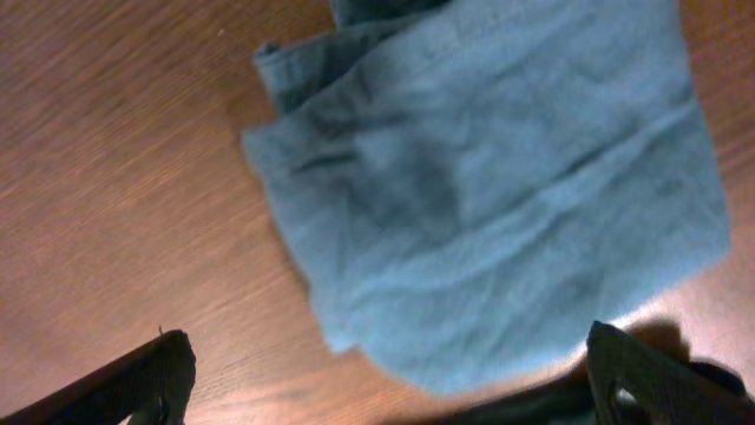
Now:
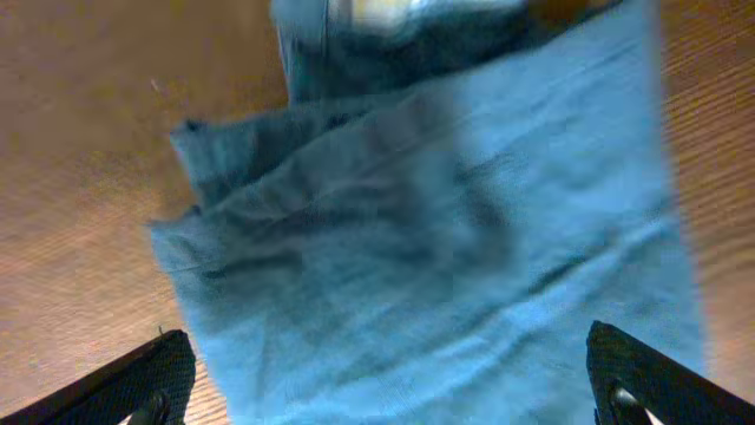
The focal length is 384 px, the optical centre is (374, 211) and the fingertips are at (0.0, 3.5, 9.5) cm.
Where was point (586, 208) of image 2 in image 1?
[607, 104]
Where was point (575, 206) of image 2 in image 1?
[596, 103]
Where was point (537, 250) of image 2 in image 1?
[565, 140]
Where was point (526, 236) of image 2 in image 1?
[555, 128]
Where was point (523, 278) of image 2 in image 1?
[554, 164]
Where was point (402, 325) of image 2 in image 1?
[454, 207]
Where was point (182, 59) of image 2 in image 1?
[243, 8]
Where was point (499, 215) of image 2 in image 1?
[530, 110]
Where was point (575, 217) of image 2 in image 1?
[596, 114]
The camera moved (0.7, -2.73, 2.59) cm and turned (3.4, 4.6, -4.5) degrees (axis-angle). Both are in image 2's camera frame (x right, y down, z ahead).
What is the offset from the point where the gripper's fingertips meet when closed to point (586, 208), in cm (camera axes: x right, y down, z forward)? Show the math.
Match in image 1: (607, 104)
Lens distortion: small
Without the rotation = (607, 104) rotated by (-3.4, -4.6, 4.5) degrees = (570, 149)
Disparity in y = 149 − 208 = -59 px
Pixels from centre = 149 − 211 = -62 px
Depth = (focal length × move down − pixels from centre × move ahead) / disparity = (384 × (-2.73) − (-62) × 2.59) / (-59) = (-1048.32 − (-160.58)) / (-59) = -887.74 / (-59) = 15.0 cm
Right of the camera = (x − centre x) × depth / focal length = (586 − 374) × 15.0 / 384 = 8.3 cm
Down from the camera = (y − centre y) × depth / focal length = (208 − 211) × 15.0 / 384 = -0.1 cm
Offset = (right, down, depth) − fingertips = (8.3, -0.1, 15.0) − (0.0, 3.5, 9.5) = (8.3, -3.6, 5.5) cm
Is that point where the fingertips would close? no
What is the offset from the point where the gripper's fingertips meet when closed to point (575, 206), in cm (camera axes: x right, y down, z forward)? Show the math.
Match in image 1: (596, 103)
Lens distortion: small
Without the rotation = (596, 103) rotated by (-3.4, -4.6, 4.5) degrees = (560, 147)
Disparity in y = 147 − 206 = -59 px
Pixels from centre = 147 − 211 = -64 px
Depth = (focal length × move down − pixels from centre × move ahead) / disparity = (384 × (-2.73) − (-64) × 2.59) / (-59) = (-1048.32 − (-165.76)) / (-59) = -882.56 / (-59) = 15.0 cm
Right of the camera = (x − centre x) × depth / focal length = (575 − 374) × 15.0 / 384 = 7.9 cm
Down from the camera = (y − centre y) × depth / focal length = (206 − 211) × 15.0 / 384 = -0.2 cm
Offset = (right, down, depth) − fingertips = (7.9, -0.2, 15.0) − (0.0, 3.5, 9.5) = (7.9, -3.7, 5.5) cm
Is that point where the fingertips would close? no
